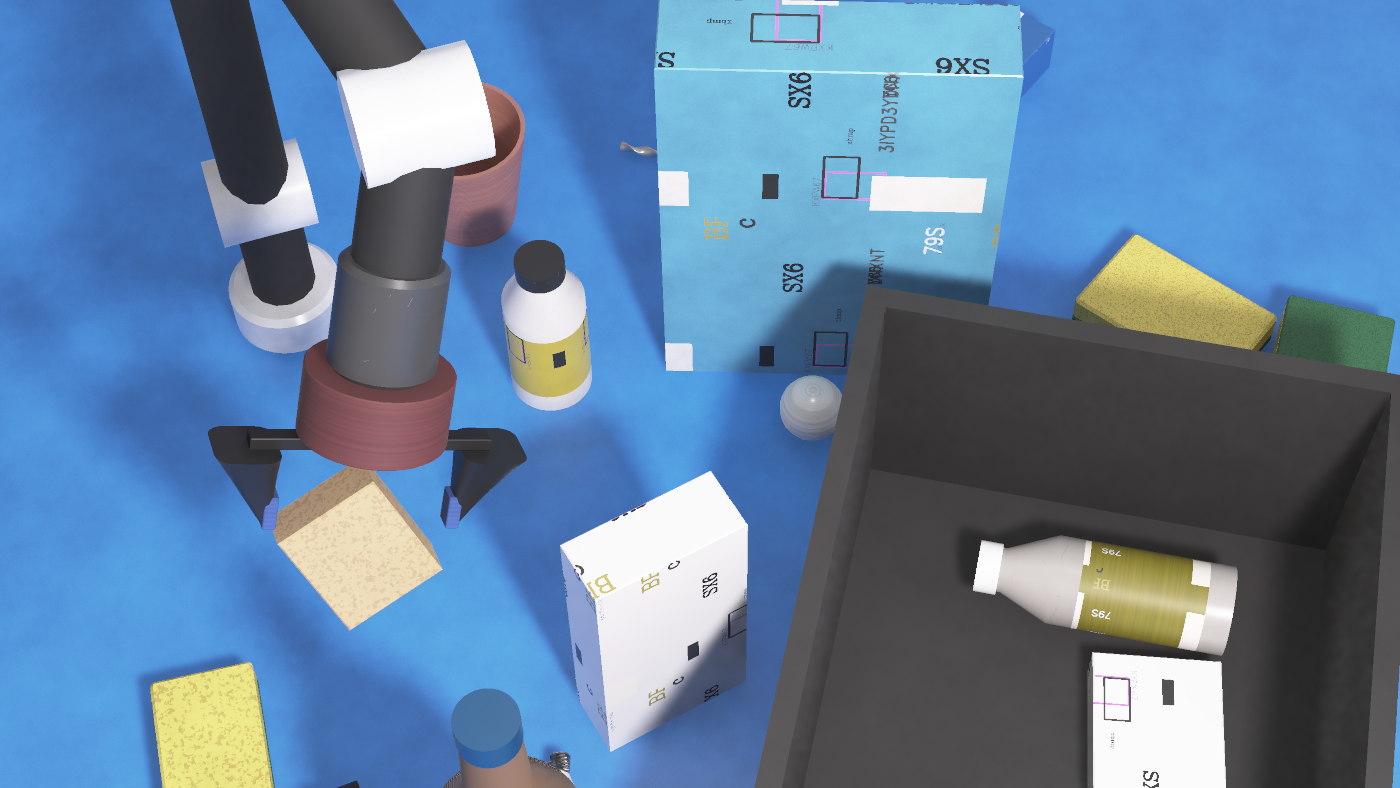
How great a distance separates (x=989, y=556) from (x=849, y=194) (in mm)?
223

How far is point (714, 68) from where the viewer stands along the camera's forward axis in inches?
48.73

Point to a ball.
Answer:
[810, 407]

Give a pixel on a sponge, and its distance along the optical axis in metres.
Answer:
(1171, 300), 1.469 metres

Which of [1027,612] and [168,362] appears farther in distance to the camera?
[168,362]

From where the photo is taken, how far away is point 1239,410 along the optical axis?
4.250 ft

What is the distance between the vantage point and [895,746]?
4.339 ft

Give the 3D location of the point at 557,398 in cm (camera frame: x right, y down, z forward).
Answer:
(-8.8, 0.3, 144.6)

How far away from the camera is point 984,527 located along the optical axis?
140.2cm

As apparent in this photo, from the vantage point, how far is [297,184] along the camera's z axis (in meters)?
1.378

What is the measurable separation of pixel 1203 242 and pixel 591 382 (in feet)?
1.347

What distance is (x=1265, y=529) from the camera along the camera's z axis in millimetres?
1387

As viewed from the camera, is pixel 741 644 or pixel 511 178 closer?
pixel 741 644

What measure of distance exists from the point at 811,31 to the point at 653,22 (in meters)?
0.403

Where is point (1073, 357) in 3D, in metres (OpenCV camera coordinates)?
(0.206, -0.020, 1.288)

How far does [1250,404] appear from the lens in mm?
1289

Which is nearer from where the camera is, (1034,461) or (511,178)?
(1034,461)

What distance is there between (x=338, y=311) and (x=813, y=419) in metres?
0.429

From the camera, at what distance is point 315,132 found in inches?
62.42
